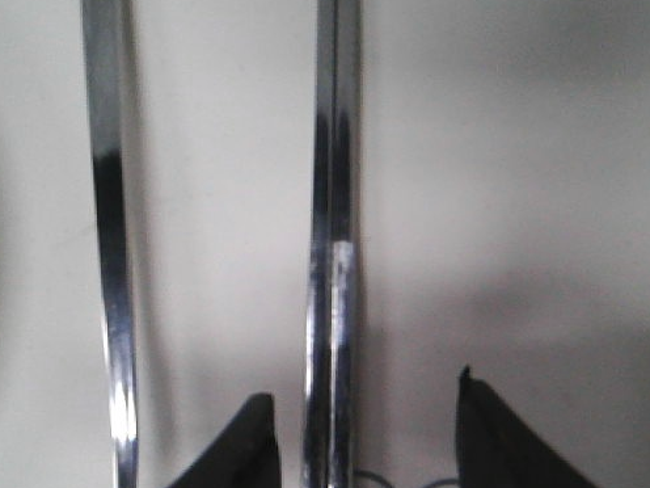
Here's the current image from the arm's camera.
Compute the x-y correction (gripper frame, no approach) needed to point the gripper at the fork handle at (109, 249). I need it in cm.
Left 5.9 centimeters; up 2.2 centimeters
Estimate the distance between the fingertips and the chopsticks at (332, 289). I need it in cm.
3.7 centimeters
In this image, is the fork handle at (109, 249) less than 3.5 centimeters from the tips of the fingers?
No
